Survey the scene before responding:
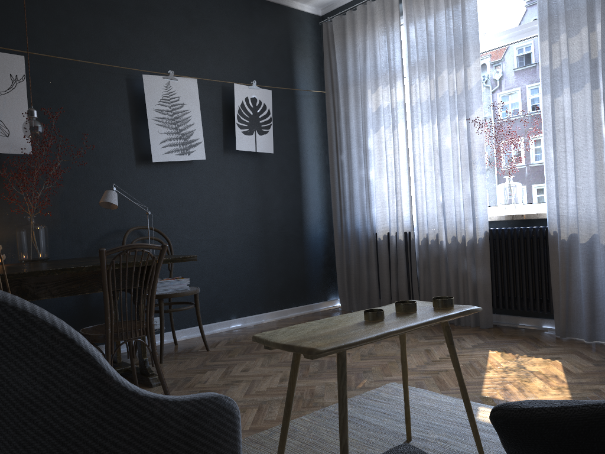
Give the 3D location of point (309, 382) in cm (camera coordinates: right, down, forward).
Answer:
(4, 80, 284)

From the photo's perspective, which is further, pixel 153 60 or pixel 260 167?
pixel 260 167

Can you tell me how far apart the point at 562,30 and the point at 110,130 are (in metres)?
3.18

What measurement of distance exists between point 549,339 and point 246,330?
7.53ft

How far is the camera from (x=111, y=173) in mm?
3859

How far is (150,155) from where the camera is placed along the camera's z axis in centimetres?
406

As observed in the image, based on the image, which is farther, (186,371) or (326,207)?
(326,207)

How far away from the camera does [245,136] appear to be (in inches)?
178

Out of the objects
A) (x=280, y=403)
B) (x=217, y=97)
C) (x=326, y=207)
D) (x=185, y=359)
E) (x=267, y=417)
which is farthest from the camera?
(x=326, y=207)

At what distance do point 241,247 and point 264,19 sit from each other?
212cm

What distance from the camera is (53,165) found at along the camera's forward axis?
3.27 meters

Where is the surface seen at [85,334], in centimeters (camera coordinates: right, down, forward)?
(-104, 47, 250)

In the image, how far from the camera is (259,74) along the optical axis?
15.6 ft

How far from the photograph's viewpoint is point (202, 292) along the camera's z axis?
434 centimetres

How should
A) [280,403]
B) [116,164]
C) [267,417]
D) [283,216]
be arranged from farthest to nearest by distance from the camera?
[283,216] → [116,164] → [280,403] → [267,417]

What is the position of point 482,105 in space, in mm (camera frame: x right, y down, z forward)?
(1327, -957, 3863)

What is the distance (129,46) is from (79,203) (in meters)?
1.26

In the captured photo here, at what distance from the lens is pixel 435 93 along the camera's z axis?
13.5 feet

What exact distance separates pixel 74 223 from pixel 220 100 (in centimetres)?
162

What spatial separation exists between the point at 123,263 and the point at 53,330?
1913 mm

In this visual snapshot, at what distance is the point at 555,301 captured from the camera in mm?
3527

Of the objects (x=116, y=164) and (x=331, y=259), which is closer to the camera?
(x=116, y=164)

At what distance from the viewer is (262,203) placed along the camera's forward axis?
4.76m
